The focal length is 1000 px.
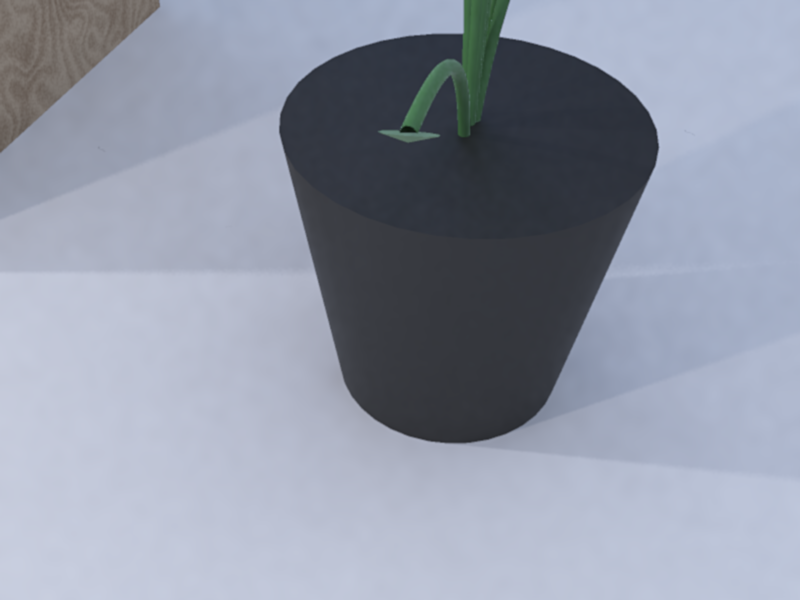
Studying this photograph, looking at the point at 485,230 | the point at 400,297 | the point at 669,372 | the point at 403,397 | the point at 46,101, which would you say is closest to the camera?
the point at 485,230

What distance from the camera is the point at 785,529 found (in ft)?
1.134

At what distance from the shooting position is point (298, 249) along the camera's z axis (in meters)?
0.452

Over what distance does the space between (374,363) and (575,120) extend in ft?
0.350

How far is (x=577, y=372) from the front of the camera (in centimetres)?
39.9

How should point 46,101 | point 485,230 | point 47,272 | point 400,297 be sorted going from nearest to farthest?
point 485,230 < point 400,297 < point 47,272 < point 46,101

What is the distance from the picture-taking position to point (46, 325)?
411mm

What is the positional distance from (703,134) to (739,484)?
9.29 inches

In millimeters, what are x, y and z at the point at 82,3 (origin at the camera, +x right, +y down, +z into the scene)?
(-173, -161, 544)

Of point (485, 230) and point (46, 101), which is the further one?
point (46, 101)

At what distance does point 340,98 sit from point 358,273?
0.065 m

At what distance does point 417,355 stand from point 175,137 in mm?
246

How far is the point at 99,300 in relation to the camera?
0.423 metres

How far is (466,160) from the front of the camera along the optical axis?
311mm

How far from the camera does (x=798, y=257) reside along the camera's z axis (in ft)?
1.501

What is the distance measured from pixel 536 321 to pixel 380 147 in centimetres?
7.4

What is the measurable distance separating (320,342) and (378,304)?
0.095m

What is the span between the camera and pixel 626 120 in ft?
1.086

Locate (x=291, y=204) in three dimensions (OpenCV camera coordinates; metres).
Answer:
(-0.052, -0.046, 0.477)

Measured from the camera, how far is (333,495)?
13.82 inches

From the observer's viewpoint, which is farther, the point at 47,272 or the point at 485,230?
the point at 47,272

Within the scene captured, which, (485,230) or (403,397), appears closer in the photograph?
(485,230)

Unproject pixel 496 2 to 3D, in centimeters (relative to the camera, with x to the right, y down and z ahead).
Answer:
(3.0, -9.1, 30.7)
